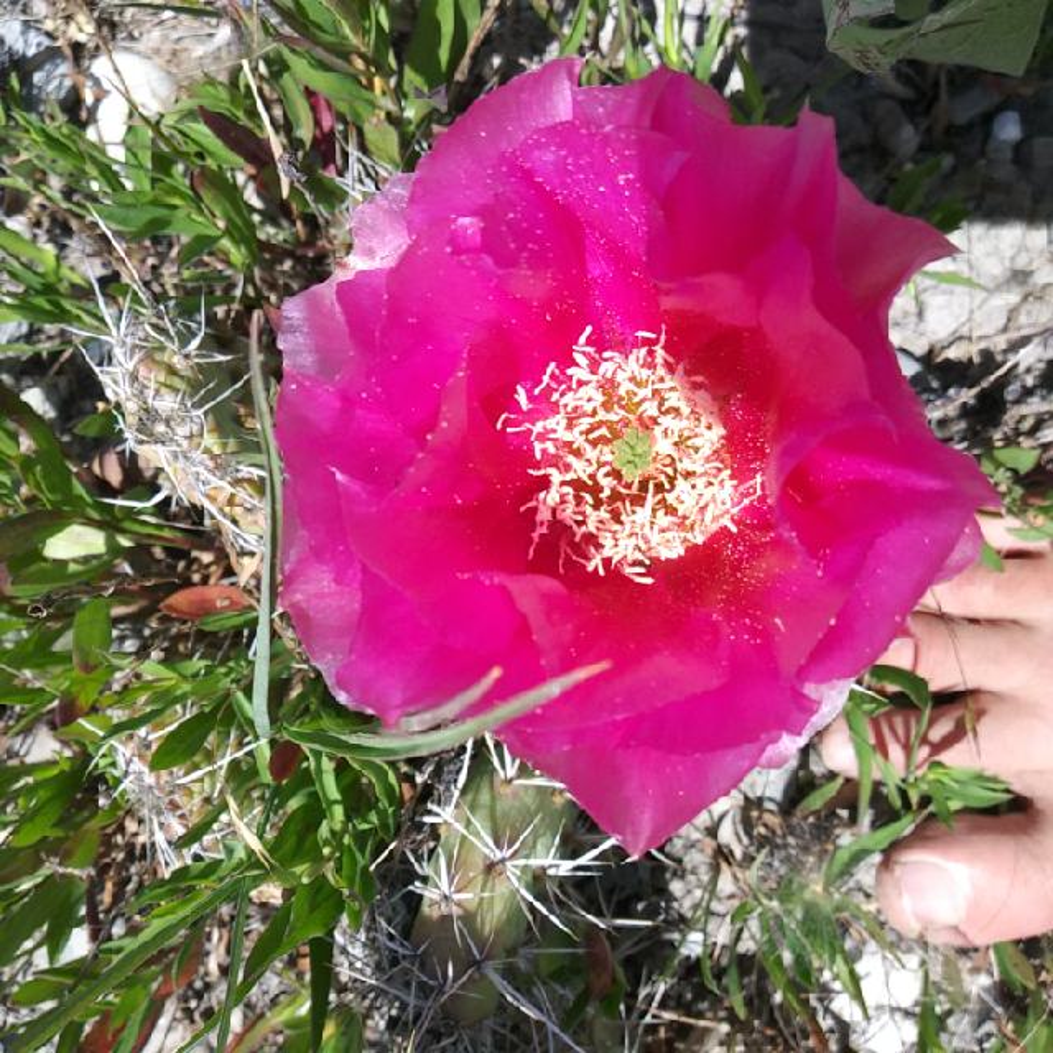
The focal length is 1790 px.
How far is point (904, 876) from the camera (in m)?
0.29
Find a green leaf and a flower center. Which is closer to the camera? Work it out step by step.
Green leaf: pixel (443, 736), depth ≈ 19.5 cm
Flower center: pixel (626, 458), depth ≈ 23.5 cm
Comparison: 19.5 < 23.5
Answer: green leaf
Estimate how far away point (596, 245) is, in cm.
22.5
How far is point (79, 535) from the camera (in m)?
0.28
